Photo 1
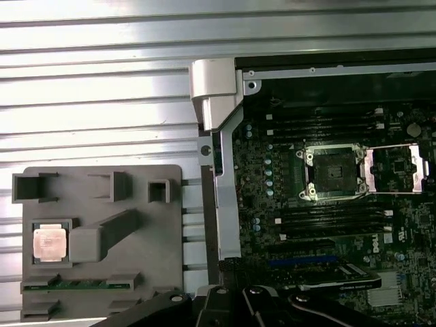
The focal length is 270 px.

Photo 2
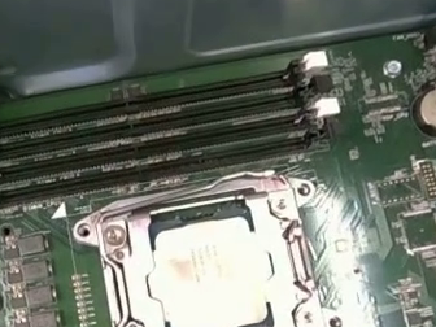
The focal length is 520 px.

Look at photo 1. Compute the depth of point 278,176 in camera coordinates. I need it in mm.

364 mm.

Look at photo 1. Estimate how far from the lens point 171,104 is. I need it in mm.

384 mm.

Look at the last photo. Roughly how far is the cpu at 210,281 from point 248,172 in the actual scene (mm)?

50 mm.

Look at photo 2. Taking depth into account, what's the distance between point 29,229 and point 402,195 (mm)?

159 mm.

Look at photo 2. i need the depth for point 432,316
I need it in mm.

218 mm.

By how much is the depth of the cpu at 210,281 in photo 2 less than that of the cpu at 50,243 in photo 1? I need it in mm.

152 mm.

